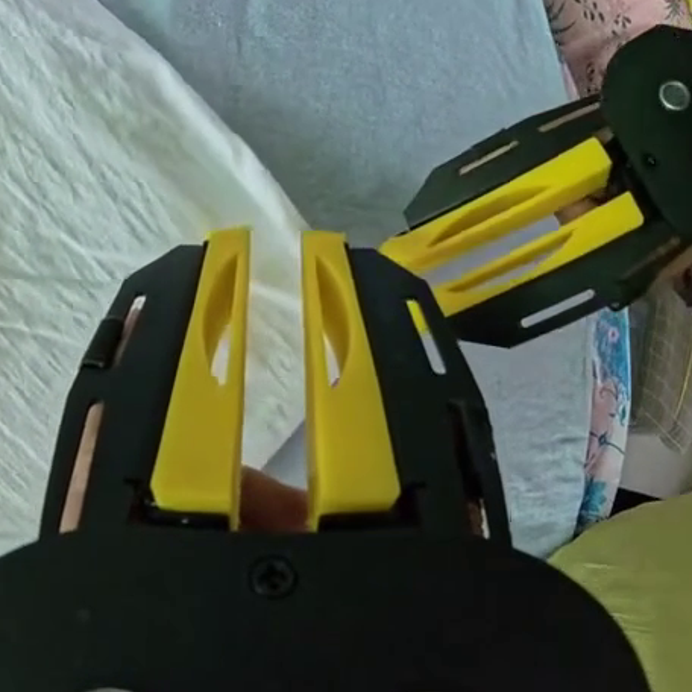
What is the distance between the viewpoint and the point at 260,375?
256 millimetres

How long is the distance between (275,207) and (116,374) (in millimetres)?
201

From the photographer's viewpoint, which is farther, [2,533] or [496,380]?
[496,380]

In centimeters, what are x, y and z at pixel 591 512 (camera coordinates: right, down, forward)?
(27.5, 19.6, 43.7)

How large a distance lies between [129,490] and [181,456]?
0.035 feet

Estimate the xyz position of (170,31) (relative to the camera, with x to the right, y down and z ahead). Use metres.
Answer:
(-0.123, -0.223, 0.234)

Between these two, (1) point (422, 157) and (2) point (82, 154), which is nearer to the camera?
(2) point (82, 154)

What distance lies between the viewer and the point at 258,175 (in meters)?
0.248

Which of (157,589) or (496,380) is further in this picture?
(496,380)

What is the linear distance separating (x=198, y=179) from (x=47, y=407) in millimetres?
165

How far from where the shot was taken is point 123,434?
0.069 meters

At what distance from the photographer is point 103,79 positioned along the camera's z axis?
0.680 feet

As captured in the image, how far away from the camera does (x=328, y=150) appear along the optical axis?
11.24 inches

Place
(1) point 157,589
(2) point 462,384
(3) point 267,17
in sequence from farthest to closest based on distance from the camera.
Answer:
(3) point 267,17 → (2) point 462,384 → (1) point 157,589

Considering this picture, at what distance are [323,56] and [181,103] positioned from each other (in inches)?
5.03

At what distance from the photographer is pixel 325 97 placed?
0.283 m

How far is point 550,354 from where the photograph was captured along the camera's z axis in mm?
379

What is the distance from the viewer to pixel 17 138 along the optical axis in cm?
19.0

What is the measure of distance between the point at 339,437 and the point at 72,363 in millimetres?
207

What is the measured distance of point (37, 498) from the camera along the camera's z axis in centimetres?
20.9

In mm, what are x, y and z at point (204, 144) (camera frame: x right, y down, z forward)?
(-87, -123, 235)

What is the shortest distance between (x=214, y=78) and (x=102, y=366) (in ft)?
0.858

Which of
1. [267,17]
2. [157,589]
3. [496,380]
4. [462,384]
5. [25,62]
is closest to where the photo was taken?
[157,589]
